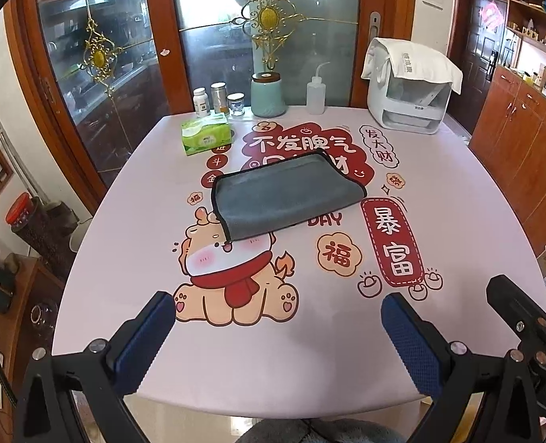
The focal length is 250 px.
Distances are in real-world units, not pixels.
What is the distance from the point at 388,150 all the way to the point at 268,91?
0.397 meters

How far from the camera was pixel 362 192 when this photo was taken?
480 millimetres

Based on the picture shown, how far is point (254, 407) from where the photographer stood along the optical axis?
0.876 feet

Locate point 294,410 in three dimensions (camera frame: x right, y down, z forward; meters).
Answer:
(0.029, 0.259, 0.261)

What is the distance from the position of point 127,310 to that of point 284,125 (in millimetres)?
648

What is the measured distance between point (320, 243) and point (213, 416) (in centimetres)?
93.5

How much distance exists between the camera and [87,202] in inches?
46.07

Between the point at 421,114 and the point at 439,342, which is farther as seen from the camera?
the point at 421,114

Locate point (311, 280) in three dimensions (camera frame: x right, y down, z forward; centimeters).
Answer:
(6.3, 9.6, 39.2)

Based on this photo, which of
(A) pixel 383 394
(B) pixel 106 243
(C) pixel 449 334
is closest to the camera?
(A) pixel 383 394

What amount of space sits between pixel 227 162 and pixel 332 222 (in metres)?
0.307

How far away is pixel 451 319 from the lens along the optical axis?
1.049 ft

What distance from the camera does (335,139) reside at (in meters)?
0.658

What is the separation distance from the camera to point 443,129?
2.403 ft

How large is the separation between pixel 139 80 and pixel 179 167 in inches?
21.22

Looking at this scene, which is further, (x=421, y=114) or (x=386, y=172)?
(x=421, y=114)

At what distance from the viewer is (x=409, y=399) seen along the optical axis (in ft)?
0.818

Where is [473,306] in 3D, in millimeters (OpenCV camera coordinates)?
(377, 159, 326)

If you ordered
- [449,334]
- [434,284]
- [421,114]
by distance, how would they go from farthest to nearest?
[421,114], [434,284], [449,334]

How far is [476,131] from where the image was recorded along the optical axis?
1640 mm

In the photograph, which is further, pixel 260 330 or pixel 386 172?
pixel 386 172

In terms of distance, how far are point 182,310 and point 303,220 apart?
272 millimetres

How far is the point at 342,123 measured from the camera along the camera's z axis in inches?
28.42
